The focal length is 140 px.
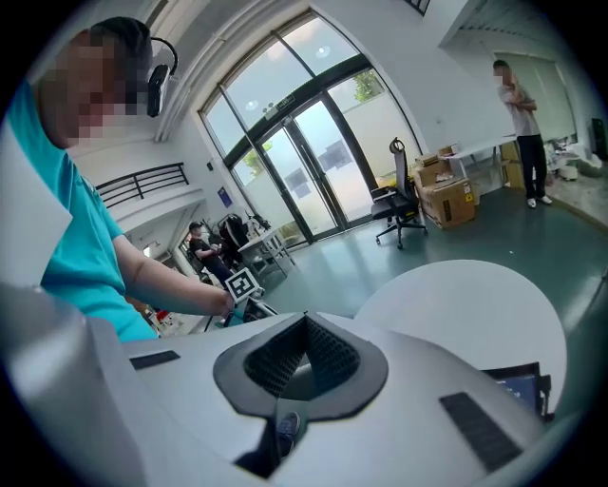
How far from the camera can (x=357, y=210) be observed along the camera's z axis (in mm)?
2418

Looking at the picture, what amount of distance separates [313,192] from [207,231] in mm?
2350

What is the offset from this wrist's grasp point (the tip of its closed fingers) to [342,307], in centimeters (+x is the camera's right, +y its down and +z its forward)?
(29.1, 54.7, 107.7)

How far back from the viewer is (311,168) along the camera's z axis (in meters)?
2.288

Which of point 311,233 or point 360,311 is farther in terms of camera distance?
point 311,233

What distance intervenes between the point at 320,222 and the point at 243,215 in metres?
1.561

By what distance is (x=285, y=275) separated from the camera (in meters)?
2.210

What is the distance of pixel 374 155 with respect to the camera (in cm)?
190.3

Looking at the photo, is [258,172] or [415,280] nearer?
[415,280]

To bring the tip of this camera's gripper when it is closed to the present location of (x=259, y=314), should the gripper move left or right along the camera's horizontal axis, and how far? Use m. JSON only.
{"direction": "left", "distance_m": 0.117}

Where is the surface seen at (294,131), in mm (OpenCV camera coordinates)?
(-260, -1820, 2069)

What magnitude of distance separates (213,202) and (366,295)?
3.558 m

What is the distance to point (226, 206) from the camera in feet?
9.423

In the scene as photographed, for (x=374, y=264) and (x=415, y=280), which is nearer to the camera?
(x=415, y=280)

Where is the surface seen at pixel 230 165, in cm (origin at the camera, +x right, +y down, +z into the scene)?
(-172.2, -161.3, 264.4)

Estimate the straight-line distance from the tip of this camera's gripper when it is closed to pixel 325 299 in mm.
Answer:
1406

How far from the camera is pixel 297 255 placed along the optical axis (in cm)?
278.0

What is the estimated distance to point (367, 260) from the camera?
1590mm

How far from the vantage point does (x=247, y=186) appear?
2.833 metres

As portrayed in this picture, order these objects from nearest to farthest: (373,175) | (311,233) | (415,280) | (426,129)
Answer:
(415,280) < (426,129) < (373,175) < (311,233)

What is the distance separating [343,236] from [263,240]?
4.437 ft

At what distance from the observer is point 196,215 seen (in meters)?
3.345

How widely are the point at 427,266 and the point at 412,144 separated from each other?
2265mm

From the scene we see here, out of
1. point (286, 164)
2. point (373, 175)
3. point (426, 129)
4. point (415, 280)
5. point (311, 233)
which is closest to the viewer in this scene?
point (415, 280)

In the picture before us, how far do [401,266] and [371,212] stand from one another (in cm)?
69.1

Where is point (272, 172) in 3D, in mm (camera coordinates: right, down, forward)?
(-716, -1263, 2493)

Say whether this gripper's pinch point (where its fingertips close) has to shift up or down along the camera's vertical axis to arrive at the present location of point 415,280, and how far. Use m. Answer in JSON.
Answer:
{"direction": "down", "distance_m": 0.064}
